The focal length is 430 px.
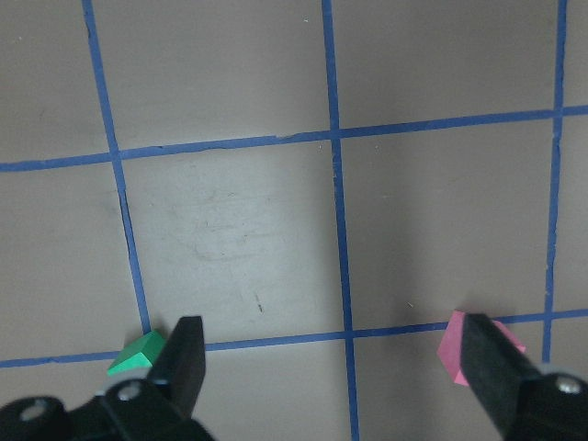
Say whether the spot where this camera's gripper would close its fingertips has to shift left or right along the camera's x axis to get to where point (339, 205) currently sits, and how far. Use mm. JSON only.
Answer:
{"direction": "right", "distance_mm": 31}

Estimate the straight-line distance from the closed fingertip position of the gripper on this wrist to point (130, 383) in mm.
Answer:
78

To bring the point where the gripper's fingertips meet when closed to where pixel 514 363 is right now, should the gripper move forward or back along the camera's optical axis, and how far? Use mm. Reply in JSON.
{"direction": "back", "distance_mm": 49}

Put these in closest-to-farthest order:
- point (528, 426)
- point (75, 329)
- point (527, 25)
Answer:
point (528, 426)
point (527, 25)
point (75, 329)

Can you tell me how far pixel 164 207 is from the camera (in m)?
0.479

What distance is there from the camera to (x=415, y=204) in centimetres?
48.1

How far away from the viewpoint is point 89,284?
0.499 meters

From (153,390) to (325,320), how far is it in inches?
16.68

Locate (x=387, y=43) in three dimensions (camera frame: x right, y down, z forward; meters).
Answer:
(0.088, -0.181, 0.442)

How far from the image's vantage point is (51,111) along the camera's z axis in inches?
17.84

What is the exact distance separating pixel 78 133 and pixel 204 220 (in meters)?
0.161

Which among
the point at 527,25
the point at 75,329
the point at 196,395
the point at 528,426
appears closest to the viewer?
the point at 528,426

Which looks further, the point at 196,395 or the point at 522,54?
the point at 522,54

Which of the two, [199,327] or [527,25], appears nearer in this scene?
[199,327]

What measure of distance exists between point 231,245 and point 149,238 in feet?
0.307

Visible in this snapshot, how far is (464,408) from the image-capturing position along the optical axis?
0.543 m

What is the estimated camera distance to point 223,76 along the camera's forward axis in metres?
0.447

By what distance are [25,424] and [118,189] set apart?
1.374 ft

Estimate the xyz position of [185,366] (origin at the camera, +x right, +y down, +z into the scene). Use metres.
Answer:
(-0.033, 0.041, 0.121)

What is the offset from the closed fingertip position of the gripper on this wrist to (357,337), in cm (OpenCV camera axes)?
(5.7, 10.4, 35.9)

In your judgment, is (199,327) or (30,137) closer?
(199,327)

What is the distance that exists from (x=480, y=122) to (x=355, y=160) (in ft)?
0.460

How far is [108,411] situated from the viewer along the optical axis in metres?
0.092

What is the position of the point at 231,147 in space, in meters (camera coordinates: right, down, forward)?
(-0.075, -0.078, 0.464)

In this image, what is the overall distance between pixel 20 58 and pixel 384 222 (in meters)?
0.422

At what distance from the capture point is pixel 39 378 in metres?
0.526

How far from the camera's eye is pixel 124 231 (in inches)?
19.08
